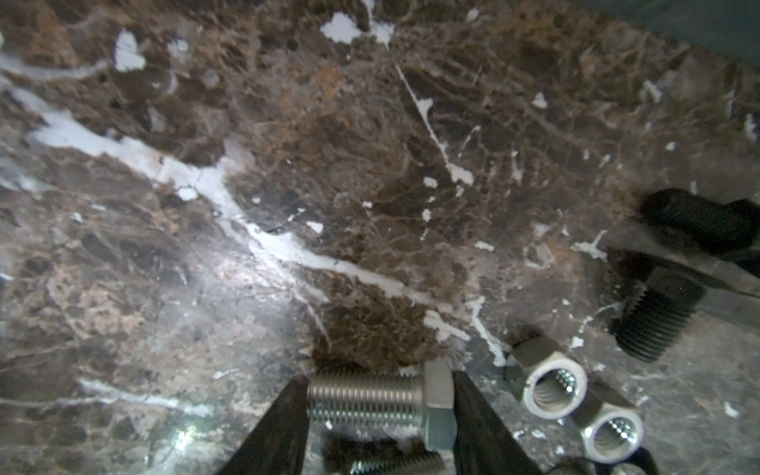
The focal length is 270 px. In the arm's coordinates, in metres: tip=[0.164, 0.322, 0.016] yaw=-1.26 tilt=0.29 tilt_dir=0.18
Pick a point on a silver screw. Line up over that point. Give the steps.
Silver screw: at (370, 397)
Going straight down, the gripper lands at: (380, 388)
Gap right in the picture ≈ -0.004 m
Gap up in the picture ≈ 0.001 m
Picture right, in the arm's axes = (cos(yaw), sin(yaw)) = (cos(-1.26), sin(-1.26)) = (0.306, -0.952)
Picture up, in the arm's axes = (-sin(yaw), cos(yaw)) = (0.952, 0.306)
Move = gap right × picture right + gap up × picture up = -0.004 × (0.306, -0.952) + 0.001 × (0.952, 0.306) = (0.000, 0.004) m
Target = tip + move = (0.164, 0.322) + (0.000, 0.004) = (0.164, 0.326) m
Distance to move = √(0.000² + 0.004²) = 0.004 m
Lined up before moving (within 0.02 m)? 0.004 < 0.02, so yes
